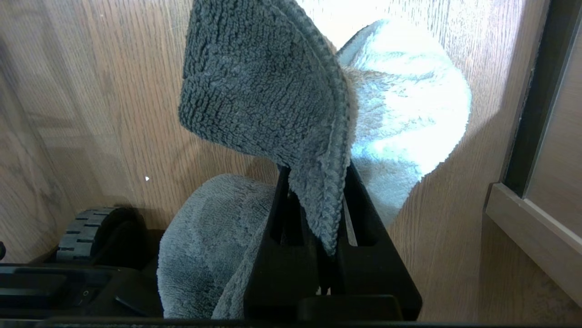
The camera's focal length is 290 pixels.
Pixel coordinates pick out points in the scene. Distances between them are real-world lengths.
* **line length the spot at column 87, row 173 to the spot at column 59, row 143:** 6.6 cm
* **more distant: the spot at column 27, row 241 or the spot at column 163, row 116:** the spot at column 27, row 241
* **camera range to the spot at column 248, row 162:** 50.6 cm
* **the spot at column 438, row 226 depth estimate:** 54.2 cm
